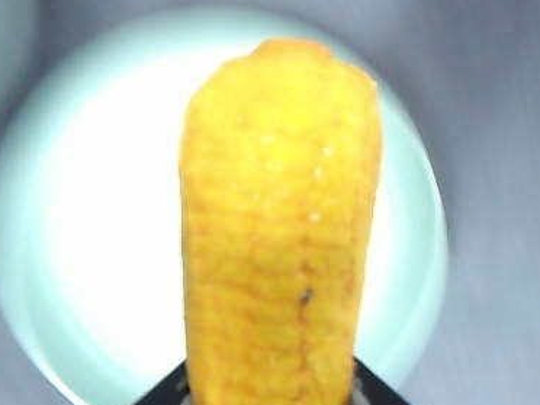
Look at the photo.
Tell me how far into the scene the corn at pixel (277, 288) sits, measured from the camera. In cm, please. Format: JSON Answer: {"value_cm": 10.1}
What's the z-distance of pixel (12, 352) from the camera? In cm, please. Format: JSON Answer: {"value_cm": 30.9}
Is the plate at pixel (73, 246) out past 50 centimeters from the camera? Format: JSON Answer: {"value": false}
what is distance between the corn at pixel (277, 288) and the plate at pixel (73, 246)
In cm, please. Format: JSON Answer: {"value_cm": 22.3}
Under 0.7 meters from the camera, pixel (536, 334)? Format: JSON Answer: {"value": true}
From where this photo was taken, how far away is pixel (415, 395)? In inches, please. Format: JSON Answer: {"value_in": 13.0}
